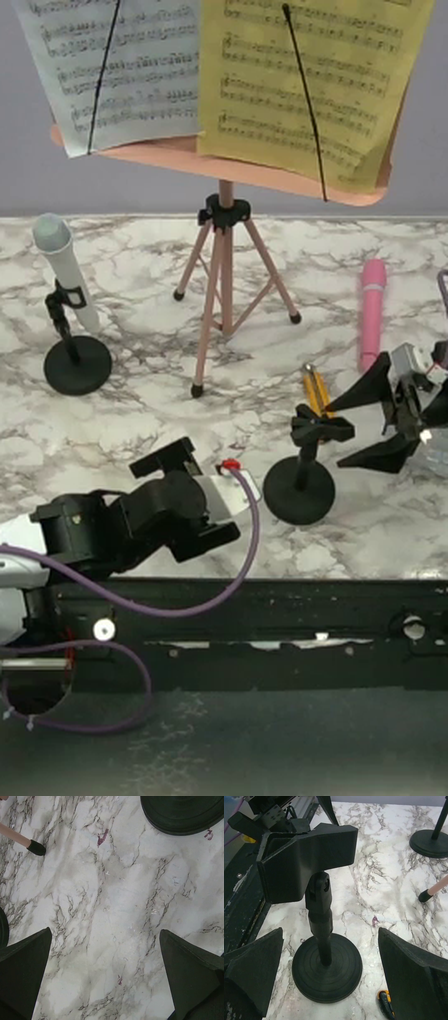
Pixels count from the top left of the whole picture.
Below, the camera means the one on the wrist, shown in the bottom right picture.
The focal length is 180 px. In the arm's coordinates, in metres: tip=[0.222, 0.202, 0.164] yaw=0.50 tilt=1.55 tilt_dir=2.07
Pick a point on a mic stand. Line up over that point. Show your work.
Mic stand: at (325, 971)
Spot straight below the gripper: (332, 985)
Gap right in the image ≈ -0.010 m
Gap up in the image ≈ 0.019 m
Image right, in the arm's axes = (cos(yaw), sin(yaw)) = (cos(0.50), sin(0.50)) = (0.878, 0.479)
Image up, in the arm's axes = (-sin(yaw), cos(yaw)) = (-0.479, 0.878)
Move = gap right × image right + gap up × image up = -0.010 × (0.878, 0.479) + 0.019 × (-0.479, 0.878) = (-0.018, 0.012) m
Target = tip + move = (0.222, 0.202) + (-0.018, 0.012) = (0.204, 0.214) m
Distance to move = √((-0.018)² + 0.012²) = 0.022 m
Lined up to begin with (within 0.02 m)? 0.022 ≥ 0.02, so no
